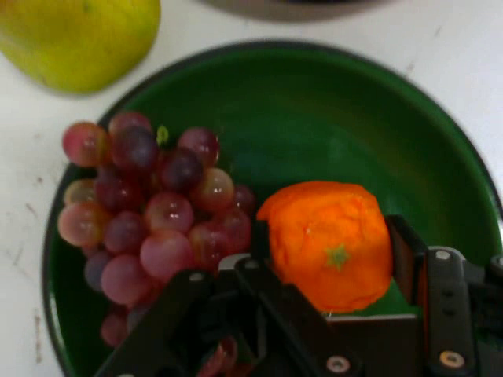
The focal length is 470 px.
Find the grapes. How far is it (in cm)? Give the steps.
Pixel: (149, 204)
Edges: (145, 210), (193, 214)
Size in pixels = √((193 - 145)² + (214 - 210)²) = 48 px
Physical size ≈ 2.0 cm
Depth = focal length × physical size / size in pixels = 470 × 2.0 / 48 = 19.6 cm
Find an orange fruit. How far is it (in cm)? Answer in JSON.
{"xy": [330, 243], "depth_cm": 17.6}
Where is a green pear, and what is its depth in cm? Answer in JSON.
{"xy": [78, 39], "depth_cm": 21.1}
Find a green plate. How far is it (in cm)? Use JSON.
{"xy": [353, 111], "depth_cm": 23.4}
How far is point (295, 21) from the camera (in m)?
0.248
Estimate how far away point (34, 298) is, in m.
0.250
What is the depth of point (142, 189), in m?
0.209
